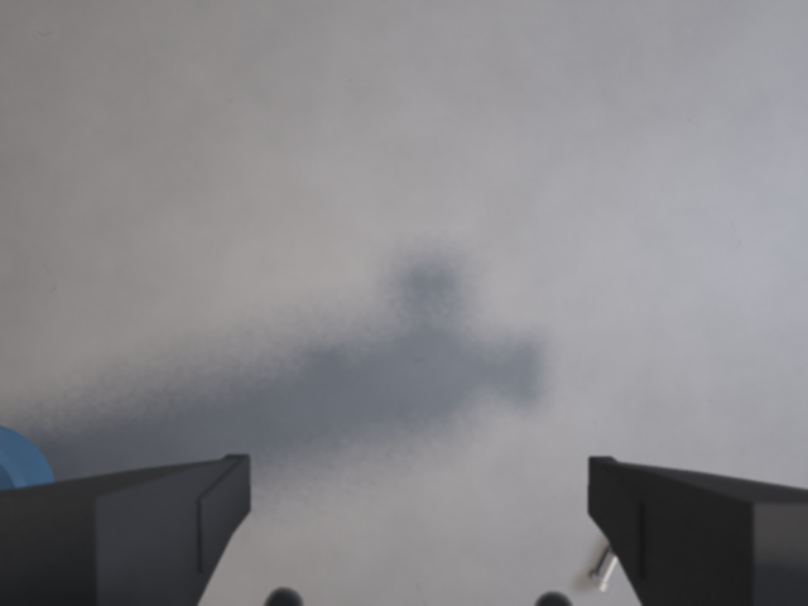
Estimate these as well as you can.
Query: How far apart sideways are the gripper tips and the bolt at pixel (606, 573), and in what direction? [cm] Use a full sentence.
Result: The lateral offset of the bolt at pixel (606, 573) from the gripper fingertips is 11.4cm right.
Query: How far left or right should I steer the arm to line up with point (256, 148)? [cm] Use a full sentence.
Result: Lining my fingers up with point (256, 148) takes a sideways move of 9.7cm left.
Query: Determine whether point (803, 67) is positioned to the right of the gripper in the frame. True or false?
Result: true
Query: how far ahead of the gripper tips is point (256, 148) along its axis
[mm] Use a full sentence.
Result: Ignoring sideways offset, point (256, 148) is ahead of the fingertips along the approach axis by 138mm.
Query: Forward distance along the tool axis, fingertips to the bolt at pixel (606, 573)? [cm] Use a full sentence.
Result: The forward offset of the bolt at pixel (606, 573) from the gripper's fingertips along the gripper's axis is 13.8cm.
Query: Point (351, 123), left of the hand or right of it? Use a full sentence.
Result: Measured against the claw, point (351, 123) lies left.
